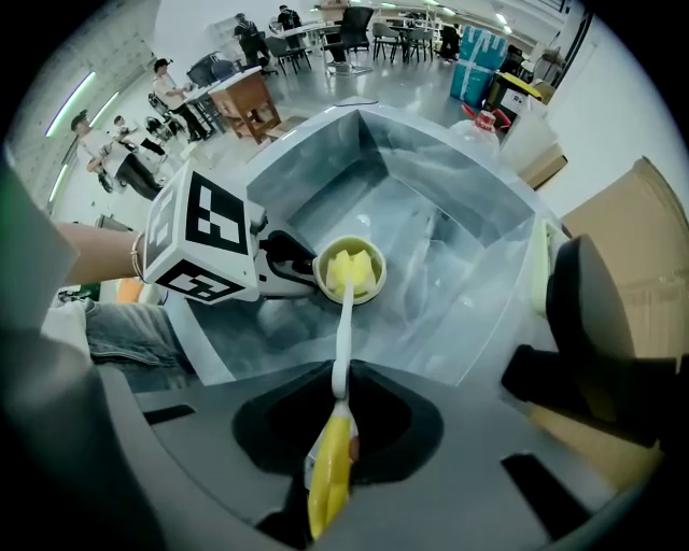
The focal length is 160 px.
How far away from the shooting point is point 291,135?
0.20 metres

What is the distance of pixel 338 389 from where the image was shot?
3.76 inches

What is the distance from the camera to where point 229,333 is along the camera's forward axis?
0.19 metres

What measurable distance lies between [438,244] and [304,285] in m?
0.25

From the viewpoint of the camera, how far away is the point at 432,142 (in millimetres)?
186

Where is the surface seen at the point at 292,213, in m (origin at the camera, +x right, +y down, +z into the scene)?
(-0.101, -0.133, 0.300)

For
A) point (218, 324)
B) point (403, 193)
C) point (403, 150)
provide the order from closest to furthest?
point (218, 324) < point (403, 150) < point (403, 193)

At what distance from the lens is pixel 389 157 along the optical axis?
0.883 feet

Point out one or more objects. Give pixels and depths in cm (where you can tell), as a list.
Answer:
- white stem (341, 355)
- cup (320, 274): 21.3 cm

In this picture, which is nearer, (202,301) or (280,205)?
(202,301)

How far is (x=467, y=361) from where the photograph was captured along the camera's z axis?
0.407 ft

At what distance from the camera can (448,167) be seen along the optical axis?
0.20 metres

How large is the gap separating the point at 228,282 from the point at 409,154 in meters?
0.33

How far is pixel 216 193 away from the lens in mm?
90

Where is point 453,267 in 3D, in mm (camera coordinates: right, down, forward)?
(203, -25, 265)

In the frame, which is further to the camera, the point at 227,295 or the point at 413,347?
the point at 413,347

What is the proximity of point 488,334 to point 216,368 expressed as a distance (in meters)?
0.28

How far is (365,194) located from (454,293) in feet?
0.83
